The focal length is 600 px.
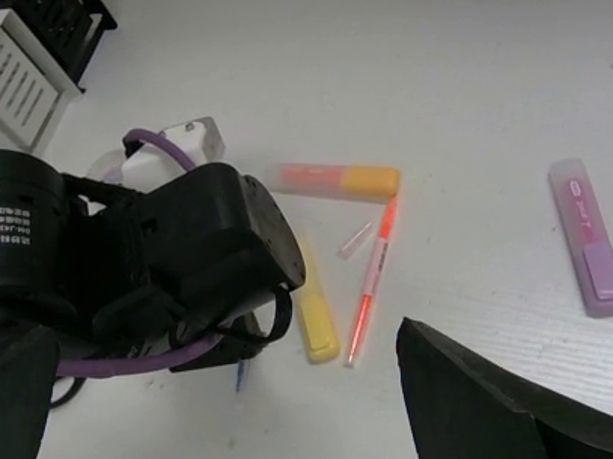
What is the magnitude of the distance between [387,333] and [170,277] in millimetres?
230

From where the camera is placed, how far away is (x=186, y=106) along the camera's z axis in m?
0.61

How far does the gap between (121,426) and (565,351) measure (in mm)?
330

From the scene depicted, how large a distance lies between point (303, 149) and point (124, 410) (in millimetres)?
273

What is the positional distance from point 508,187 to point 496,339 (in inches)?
4.81

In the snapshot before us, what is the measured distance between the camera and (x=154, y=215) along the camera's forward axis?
0.820ft

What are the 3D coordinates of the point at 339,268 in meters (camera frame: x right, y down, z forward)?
(0.025, 0.031, 0.474)

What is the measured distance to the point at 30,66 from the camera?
1.986 ft

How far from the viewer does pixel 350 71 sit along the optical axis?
574mm

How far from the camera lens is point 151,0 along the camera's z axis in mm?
722

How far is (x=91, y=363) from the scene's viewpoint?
0.827 feet

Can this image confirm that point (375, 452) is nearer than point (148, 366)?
No

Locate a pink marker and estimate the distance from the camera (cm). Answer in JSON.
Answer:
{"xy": [589, 255], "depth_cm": 41.3}

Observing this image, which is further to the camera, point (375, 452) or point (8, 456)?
point (375, 452)

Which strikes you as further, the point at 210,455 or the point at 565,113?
the point at 565,113

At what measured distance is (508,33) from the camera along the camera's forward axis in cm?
54.4

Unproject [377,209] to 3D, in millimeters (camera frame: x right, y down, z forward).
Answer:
(56, -15, 491)

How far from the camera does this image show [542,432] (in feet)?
0.27

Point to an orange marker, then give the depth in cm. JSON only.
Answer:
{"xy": [335, 179], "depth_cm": 50.0}
